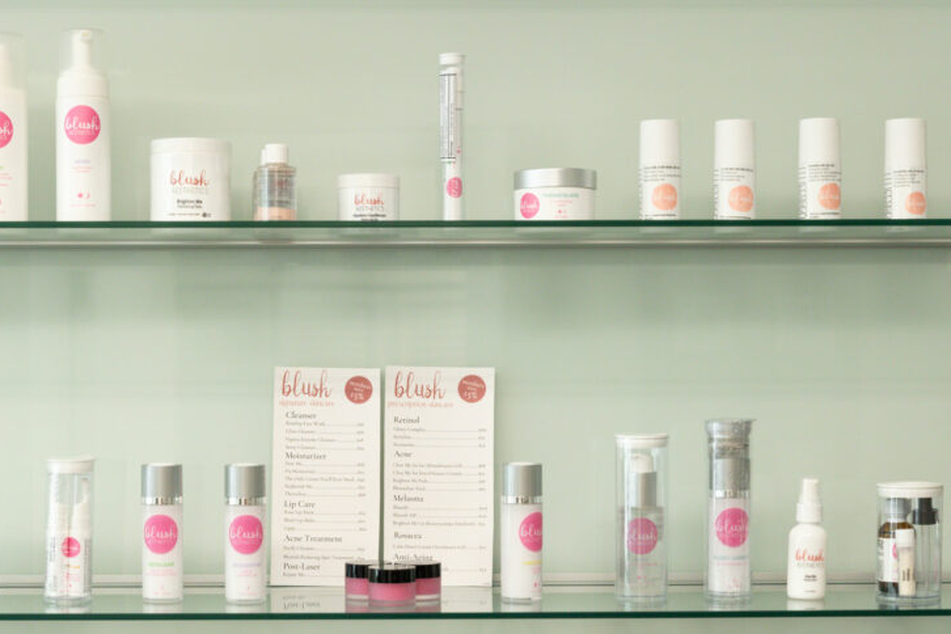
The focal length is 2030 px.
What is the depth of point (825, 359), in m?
1.962
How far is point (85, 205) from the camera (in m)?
1.832
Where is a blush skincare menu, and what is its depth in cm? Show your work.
Pixel: (324, 472)
Edge pixels: (313, 584), (329, 368)
Apparent size = √((329 − 313)² + (584 − 368)²) = 217 px
Actual size ≈ 20.8 cm
Distance from the camera = focal length × actual size ÷ apparent size = 2030 × 20.8 ÷ 217 = 194.6 cm
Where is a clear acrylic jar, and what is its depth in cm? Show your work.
Pixel: (641, 515)
Edge pixels: (641, 435), (641, 597)
Apparent size = 597 − 435 = 162 px
Actual size ≈ 14.8 cm
Distance from the camera = focal length × actual size ÷ apparent size = 2030 × 14.8 ÷ 162 = 185.5 cm
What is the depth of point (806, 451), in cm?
196.3
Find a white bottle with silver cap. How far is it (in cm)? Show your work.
Pixel: (730, 508)
Edge pixels: (728, 597), (730, 419)
Apparent size = √((730 − 728)² + (597 − 419)²) = 178 px
Actual size ≈ 16.3 cm
Distance from the camera = focal length × actual size ÷ apparent size = 2030 × 16.3 ÷ 178 = 185.9 cm
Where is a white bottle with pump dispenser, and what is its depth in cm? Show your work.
Pixel: (83, 131)
Edge pixels: (80, 30), (85, 219)
Apparent size = √((85 − 80)² + (219 − 30)²) = 189 px
Actual size ≈ 17.1 cm
Distance from the camera = focal length × actual size ÷ apparent size = 2030 × 17.1 ÷ 189 = 183.7 cm
